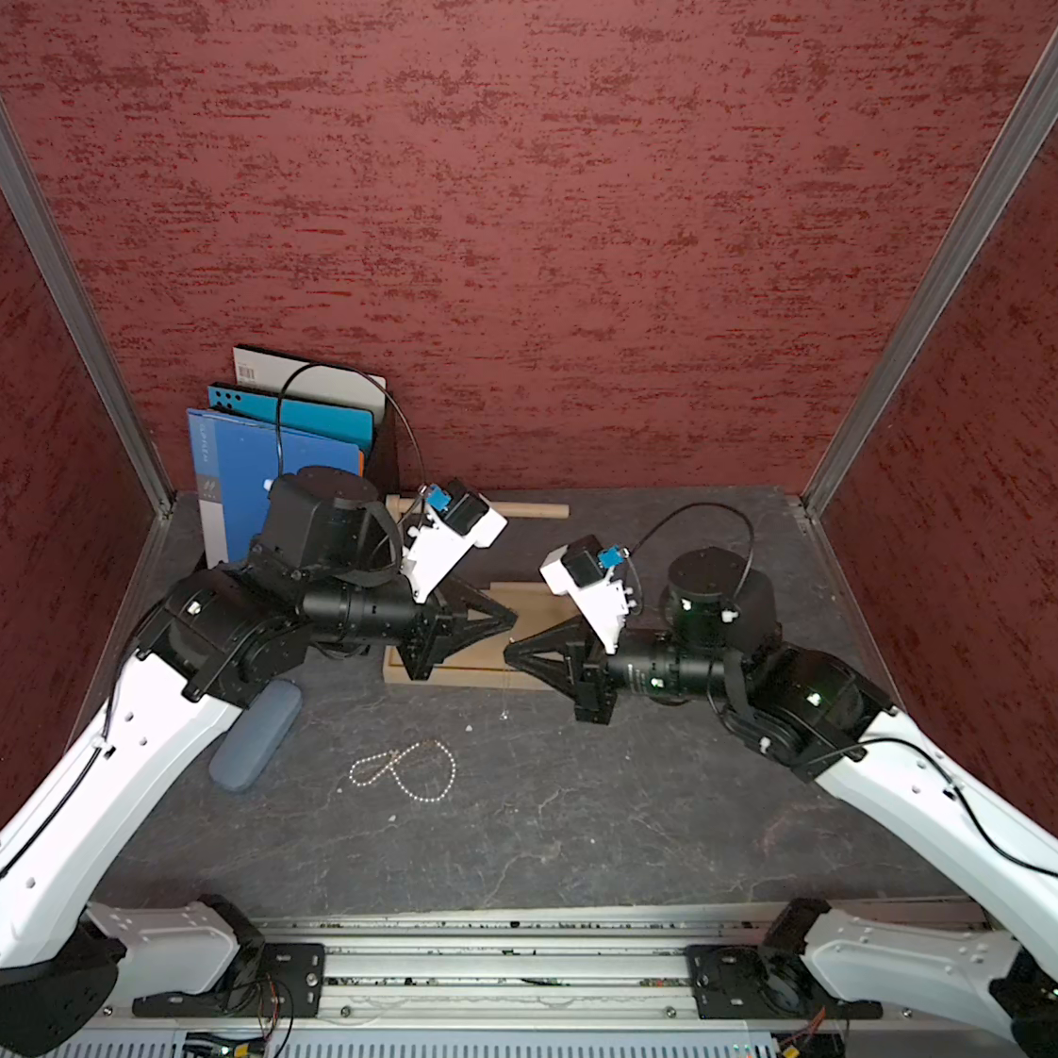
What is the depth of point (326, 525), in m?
0.454
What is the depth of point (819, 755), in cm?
46.6
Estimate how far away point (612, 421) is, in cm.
113.5
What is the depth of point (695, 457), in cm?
120.5
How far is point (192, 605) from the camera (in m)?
0.429
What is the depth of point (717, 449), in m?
1.191
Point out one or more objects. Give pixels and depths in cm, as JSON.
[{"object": "pearl necklace", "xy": [426, 772], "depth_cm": 91.2}]
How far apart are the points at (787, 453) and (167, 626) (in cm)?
110.4
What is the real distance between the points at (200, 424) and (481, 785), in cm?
60.4
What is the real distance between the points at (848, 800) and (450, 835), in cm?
51.0
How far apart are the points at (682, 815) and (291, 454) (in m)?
0.687
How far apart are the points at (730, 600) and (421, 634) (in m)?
0.221
